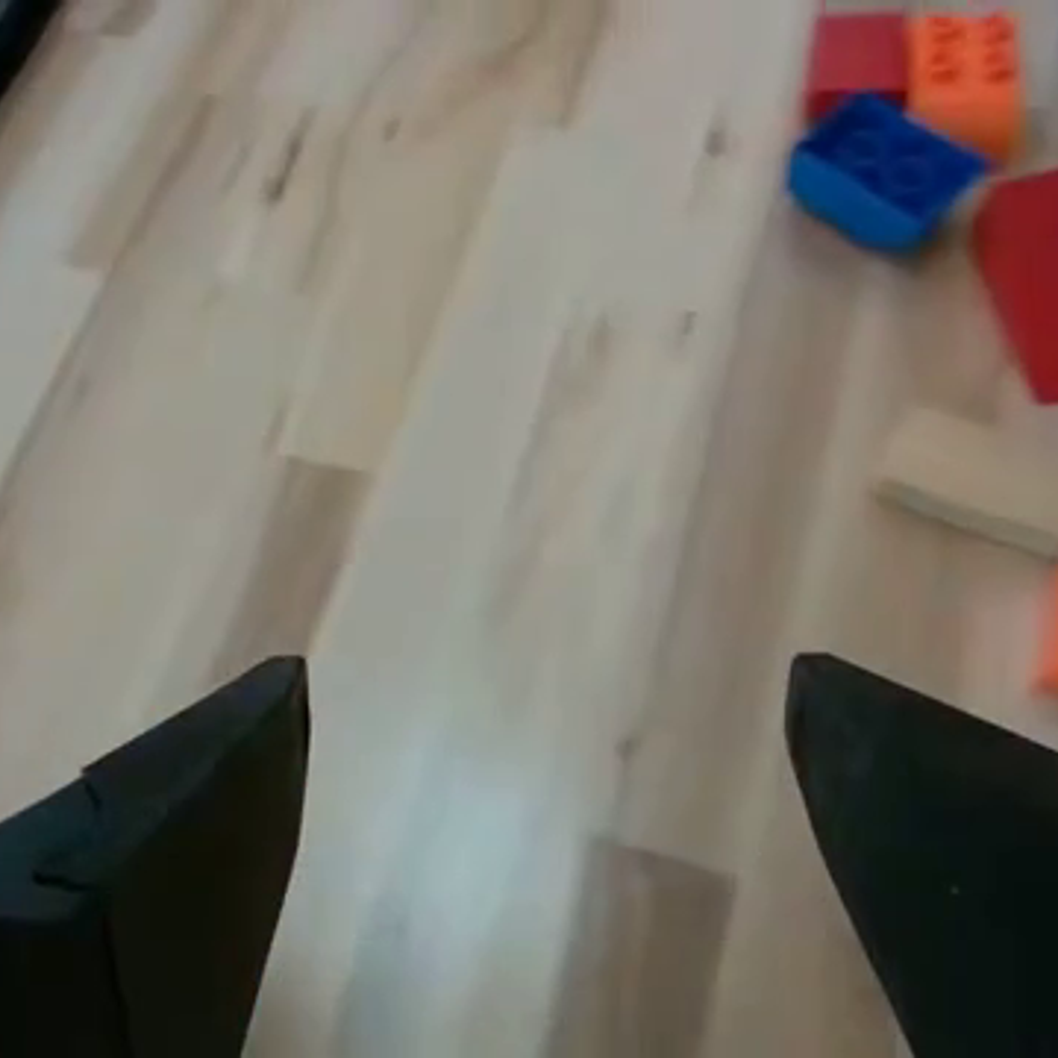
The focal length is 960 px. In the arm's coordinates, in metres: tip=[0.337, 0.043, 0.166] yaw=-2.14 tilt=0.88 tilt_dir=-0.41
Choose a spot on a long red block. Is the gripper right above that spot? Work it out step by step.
Long red block: pixel (1041, 236)
Where the gripper would land: (611, 908)
Offset right in the image ≈ 0.137 m
Offset up in the image ≈ 0.170 m
Image right, in the arm's axes = (cos(yaw), sin(yaw)) = (cos(-2.14), sin(-2.14)) = (-0.539, -0.842)
Image up, in the arm's axes = (-sin(yaw), cos(yaw)) = (0.842, -0.539)
Move = offset right · image right + offset up · image up = 0.137 · (-0.539, -0.842) + 0.170 · (0.842, -0.539) = (0.069, -0.207) m
Target = tip + move = (0.337, 0.043) + (0.069, -0.207) = (0.406, -0.164) m
Distance to move = √(0.069² + (-0.207)²) = 0.218 m
Lined up (within 0.02 m)? 0.218 ≥ 0.02, so no
